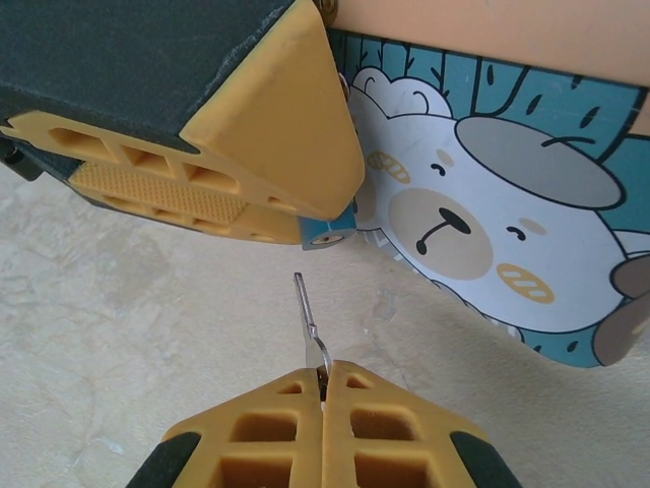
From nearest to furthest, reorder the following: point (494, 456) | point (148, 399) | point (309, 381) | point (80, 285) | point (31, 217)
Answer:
1. point (494, 456)
2. point (309, 381)
3. point (148, 399)
4. point (80, 285)
5. point (31, 217)

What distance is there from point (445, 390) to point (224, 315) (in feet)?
0.344

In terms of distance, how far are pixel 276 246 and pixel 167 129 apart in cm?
14.1

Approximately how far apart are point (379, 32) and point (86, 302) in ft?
0.717

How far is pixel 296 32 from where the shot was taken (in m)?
0.075

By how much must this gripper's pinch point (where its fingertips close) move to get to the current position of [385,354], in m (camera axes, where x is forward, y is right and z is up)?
(0.062, 0.024, -0.010)

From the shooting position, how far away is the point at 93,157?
74 mm

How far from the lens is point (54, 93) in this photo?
0.062 metres

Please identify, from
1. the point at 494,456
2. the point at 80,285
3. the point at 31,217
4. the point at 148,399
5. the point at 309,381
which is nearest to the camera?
the point at 494,456

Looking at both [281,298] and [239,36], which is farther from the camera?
[281,298]

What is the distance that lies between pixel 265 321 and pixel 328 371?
9.9 cm

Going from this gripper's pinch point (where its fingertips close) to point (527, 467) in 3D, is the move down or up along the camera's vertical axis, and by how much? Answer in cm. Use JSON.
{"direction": "down", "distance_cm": 3.6}

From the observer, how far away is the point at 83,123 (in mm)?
64

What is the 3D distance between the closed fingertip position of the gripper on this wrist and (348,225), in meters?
0.040

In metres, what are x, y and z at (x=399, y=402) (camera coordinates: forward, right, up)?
(0.074, 0.014, -0.030)

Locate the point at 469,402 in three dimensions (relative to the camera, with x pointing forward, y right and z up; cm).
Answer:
(13.7, 5.1, -5.5)

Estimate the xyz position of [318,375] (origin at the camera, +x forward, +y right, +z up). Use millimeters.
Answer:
(86, -1, -29)

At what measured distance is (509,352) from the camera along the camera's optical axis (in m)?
0.142

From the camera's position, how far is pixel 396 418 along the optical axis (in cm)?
7.2

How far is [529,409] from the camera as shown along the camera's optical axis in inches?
5.13

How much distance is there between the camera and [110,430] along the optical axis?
17.8cm

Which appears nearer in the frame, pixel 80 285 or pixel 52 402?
pixel 52 402

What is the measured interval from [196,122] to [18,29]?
0.032 meters

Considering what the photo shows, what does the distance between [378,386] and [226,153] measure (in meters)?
0.054

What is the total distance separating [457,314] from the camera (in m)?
0.155

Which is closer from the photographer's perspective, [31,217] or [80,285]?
[80,285]

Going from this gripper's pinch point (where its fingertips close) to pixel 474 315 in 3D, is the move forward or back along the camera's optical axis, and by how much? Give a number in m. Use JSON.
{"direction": "forward", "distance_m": 0.059}
